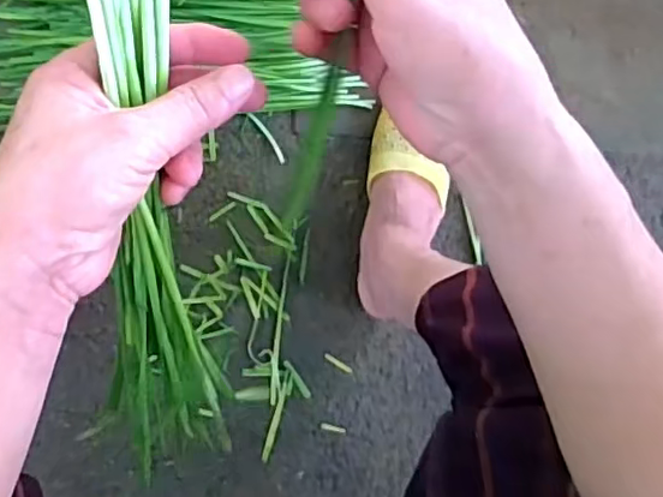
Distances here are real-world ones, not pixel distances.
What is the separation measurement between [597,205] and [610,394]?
2.96 inches

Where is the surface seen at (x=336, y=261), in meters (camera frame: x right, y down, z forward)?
(0.003, 0.009, 0.803)

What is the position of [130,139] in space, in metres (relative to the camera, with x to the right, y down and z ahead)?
(-0.074, -0.041, 0.244)

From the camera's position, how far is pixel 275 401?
0.801m

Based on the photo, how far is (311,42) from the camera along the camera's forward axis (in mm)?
296

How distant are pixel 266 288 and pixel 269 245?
4.8 cm

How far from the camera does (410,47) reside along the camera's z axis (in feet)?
0.831

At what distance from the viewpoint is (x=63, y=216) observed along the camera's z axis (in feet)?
0.774

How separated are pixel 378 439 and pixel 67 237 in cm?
65.6

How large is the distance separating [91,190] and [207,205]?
0.530m

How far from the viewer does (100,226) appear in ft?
0.810

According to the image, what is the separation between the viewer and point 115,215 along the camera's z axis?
25.1 centimetres

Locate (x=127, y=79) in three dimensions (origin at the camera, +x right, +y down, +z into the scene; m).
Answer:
(-0.085, -0.071, 0.272)

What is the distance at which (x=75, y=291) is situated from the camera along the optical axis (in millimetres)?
258

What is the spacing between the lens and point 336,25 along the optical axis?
0.940 ft

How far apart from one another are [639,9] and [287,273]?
1.784 ft

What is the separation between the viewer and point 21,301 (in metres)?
0.240
